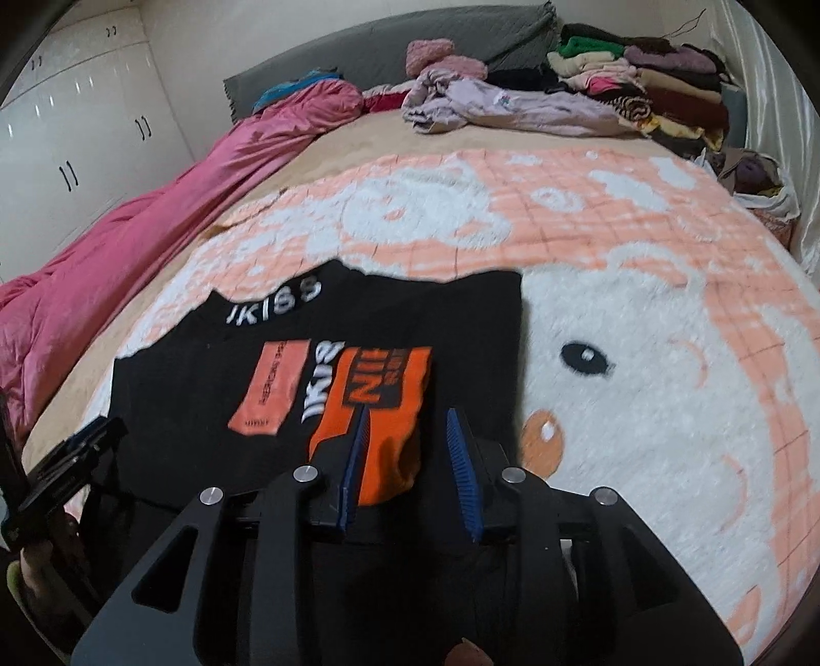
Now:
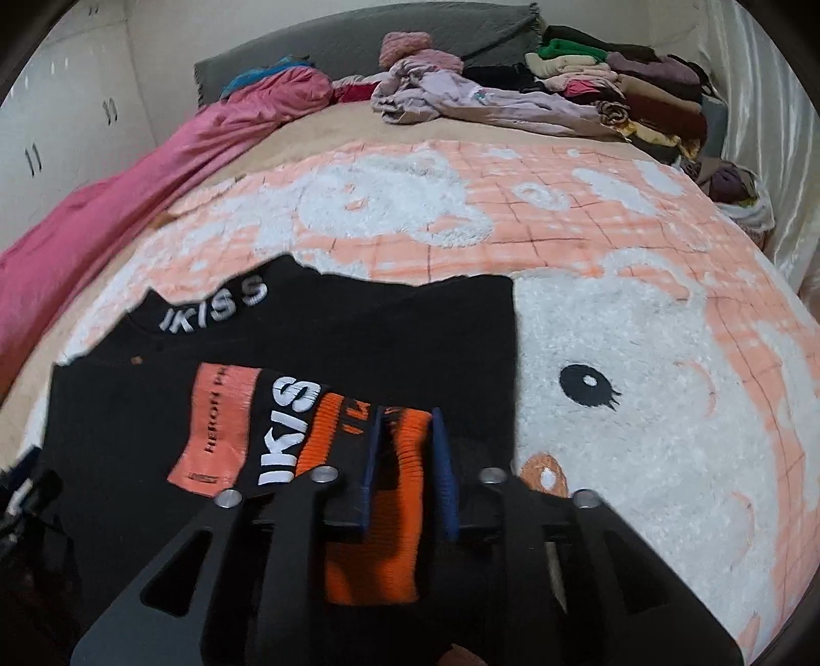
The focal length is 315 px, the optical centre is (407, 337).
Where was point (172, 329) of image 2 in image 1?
[237, 322]
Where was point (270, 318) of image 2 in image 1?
[322, 311]
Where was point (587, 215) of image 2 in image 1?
[598, 214]
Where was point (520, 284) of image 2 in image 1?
[531, 277]
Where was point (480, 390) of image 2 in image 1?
[489, 357]
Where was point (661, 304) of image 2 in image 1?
[659, 290]
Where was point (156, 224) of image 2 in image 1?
[206, 235]
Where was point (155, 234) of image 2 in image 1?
[206, 244]
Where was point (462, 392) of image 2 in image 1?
[474, 358]
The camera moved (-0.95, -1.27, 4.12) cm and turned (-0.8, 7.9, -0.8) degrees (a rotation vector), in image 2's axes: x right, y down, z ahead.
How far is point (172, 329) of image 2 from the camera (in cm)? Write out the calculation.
Same point in image 1: (237, 322)
Lens distortion: too large to triangulate
Depth: about 17.8 cm
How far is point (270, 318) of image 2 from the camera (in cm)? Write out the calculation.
Same point in image 1: (322, 311)
Lens distortion: too large to triangulate
Depth: about 17.2 cm
